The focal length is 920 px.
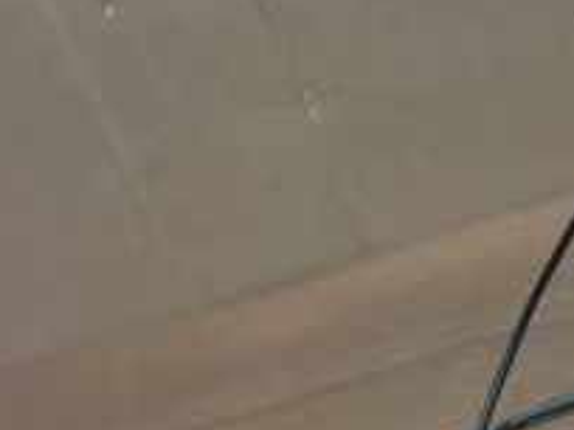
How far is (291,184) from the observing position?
662mm

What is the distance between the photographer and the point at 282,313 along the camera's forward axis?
64.5cm

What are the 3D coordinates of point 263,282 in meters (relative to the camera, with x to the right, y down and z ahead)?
(-0.014, 0.050, 0.700)

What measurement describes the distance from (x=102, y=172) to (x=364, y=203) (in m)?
0.186

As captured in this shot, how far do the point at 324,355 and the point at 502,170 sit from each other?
178 mm

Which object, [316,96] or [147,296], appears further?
[147,296]

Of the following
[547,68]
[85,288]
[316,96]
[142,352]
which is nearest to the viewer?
[547,68]

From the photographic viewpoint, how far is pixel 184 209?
0.692 m

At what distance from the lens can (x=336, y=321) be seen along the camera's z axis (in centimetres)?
59.5

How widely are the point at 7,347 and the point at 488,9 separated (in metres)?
0.458

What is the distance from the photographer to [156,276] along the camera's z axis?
72.1 cm

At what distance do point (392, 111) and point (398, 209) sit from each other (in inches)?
2.85

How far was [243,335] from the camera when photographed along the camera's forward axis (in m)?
0.640

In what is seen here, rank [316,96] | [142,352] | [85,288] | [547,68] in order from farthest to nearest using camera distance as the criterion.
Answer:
[85,288] > [142,352] > [316,96] > [547,68]

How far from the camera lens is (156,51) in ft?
2.131

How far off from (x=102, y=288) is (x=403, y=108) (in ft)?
0.894

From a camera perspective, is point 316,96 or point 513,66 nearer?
point 513,66

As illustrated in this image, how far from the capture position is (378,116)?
62.6 cm

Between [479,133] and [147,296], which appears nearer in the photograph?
[479,133]

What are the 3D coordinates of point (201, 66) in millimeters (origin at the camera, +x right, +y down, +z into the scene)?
(-53, -100, 645)

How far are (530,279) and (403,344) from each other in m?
0.084

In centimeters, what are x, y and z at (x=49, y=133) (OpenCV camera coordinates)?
(-15.8, -5.7, 69.5)

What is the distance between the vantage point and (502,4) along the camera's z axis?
0.573m
